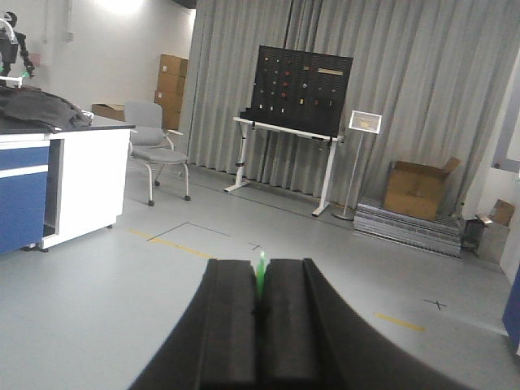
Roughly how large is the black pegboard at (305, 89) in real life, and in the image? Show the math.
True size ≈ 92.8 cm
Endpoints: (255, 79), (344, 98)
Size in the image = √((344 - 255)² + (98 - 79)²) = 91 px
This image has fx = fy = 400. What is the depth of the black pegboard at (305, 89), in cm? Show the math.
Depth = focal length × true size / size in the image = 400 × 92.8 / 91 = 407.9 cm
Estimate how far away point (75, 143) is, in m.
2.382
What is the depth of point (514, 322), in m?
2.145
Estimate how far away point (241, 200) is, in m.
4.136
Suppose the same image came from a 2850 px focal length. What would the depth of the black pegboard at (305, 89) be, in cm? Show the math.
Depth = focal length × true size / size in the image = 2850 × 92.8 / 91 = 2906.4 cm
